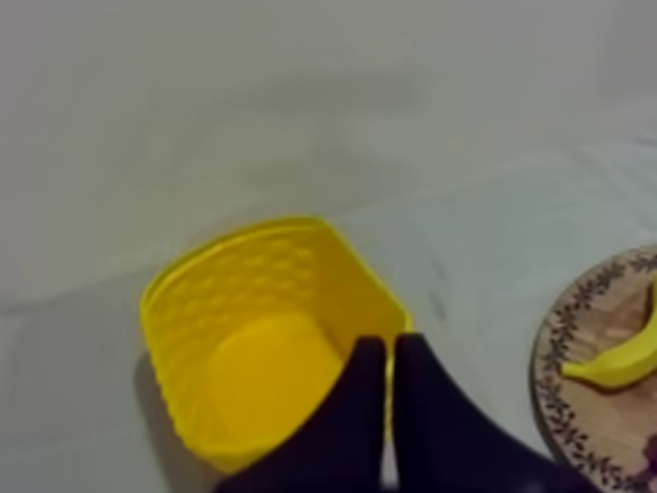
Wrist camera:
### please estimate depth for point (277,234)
575 millimeters

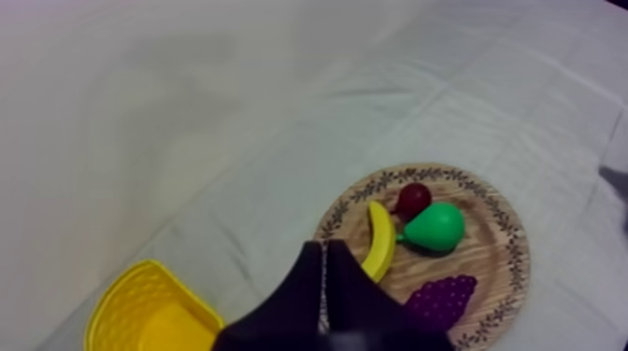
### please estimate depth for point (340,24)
727 millimeters

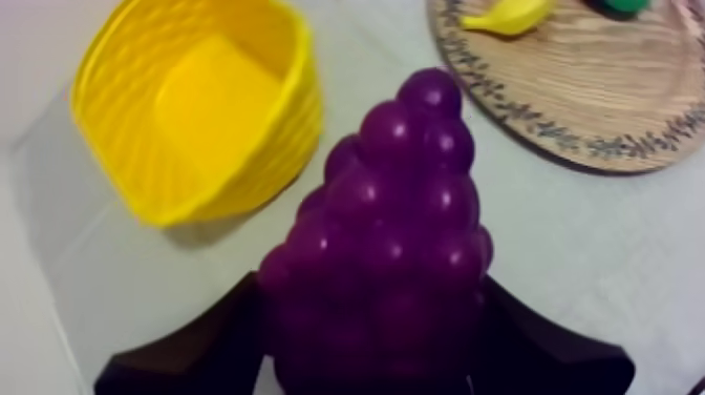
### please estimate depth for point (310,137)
329 millimeters

